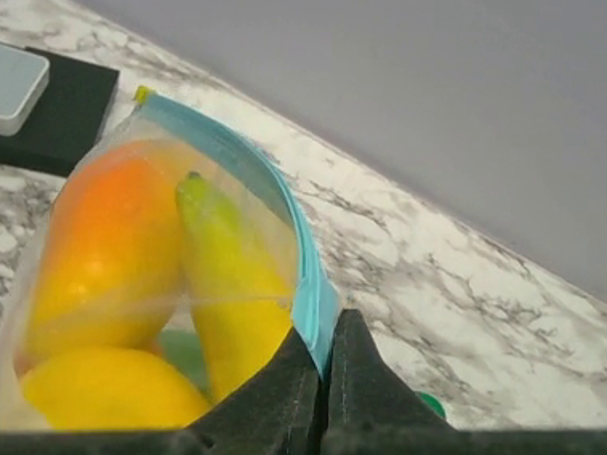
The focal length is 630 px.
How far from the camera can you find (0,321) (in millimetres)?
520

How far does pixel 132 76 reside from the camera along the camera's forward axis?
2.540 feet

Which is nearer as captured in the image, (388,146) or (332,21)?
(332,21)

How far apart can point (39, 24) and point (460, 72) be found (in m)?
0.504

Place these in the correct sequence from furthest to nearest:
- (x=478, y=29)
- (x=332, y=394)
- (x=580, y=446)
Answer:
(x=478, y=29), (x=332, y=394), (x=580, y=446)

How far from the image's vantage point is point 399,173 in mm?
794

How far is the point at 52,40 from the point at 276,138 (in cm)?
28.7

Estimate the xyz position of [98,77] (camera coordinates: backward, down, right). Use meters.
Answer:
(-0.717, -0.165, -0.224)

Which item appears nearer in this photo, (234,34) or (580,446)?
(580,446)

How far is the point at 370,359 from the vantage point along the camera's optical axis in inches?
4.21

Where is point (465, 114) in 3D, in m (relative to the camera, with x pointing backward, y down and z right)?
(-0.708, -0.129, 0.186)

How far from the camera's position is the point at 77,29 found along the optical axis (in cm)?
80.2

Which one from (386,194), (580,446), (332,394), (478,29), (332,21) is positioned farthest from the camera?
(386,194)

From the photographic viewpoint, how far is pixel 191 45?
815 millimetres

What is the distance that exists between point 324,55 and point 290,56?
0.045 meters

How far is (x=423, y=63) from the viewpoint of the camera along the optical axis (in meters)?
0.694

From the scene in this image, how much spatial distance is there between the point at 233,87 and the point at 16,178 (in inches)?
11.78

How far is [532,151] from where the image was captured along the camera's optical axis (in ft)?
2.289

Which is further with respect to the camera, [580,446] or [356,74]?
[356,74]

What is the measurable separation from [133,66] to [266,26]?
17.2 cm

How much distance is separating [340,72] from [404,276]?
0.828 ft

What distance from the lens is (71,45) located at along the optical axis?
2.553 feet

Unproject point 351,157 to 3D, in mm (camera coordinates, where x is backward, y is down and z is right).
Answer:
(-800, -88, 62)
